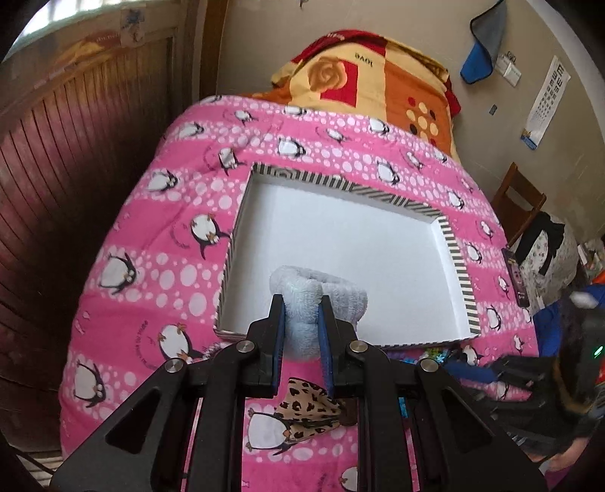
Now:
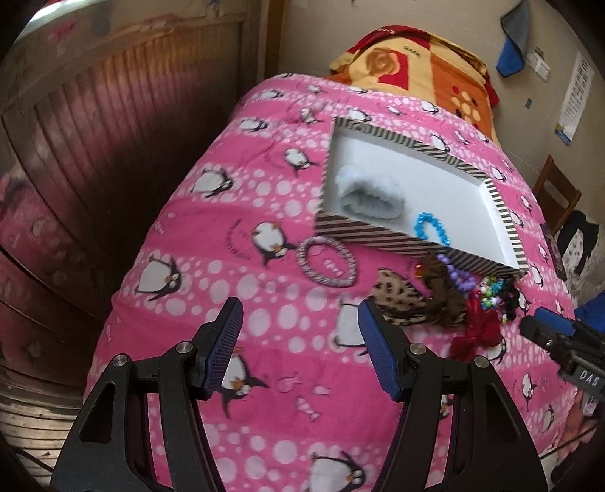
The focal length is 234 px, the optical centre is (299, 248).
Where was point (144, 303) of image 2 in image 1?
[83, 408]
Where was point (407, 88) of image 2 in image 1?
[354, 104]
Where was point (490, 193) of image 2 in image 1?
[443, 235]
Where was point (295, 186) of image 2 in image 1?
[200, 272]
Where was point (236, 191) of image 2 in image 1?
[140, 285]
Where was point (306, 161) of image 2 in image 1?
[216, 232]
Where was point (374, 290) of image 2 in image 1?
[281, 408]
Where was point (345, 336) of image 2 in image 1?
[258, 441]
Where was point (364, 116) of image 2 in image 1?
[296, 149]
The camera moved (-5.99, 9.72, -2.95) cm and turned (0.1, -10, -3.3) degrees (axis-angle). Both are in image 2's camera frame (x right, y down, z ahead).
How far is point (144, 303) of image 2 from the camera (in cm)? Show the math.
Match in image 1: (83, 408)
Lens distortion: too large to triangulate
Estimated depth ~ 17.5 cm
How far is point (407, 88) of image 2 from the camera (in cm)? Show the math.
Match in image 1: (354, 104)
Lens distortion: too large to triangulate
Estimated depth ~ 46.6 cm
